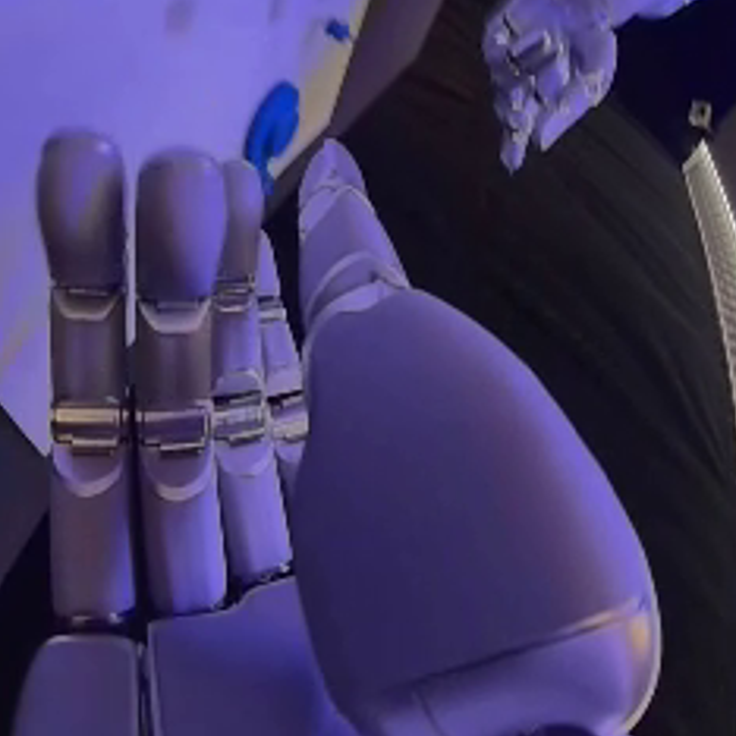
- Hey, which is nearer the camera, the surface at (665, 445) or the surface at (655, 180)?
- the surface at (665, 445)
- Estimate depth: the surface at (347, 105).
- around 0.50 meters
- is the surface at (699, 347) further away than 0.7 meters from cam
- yes
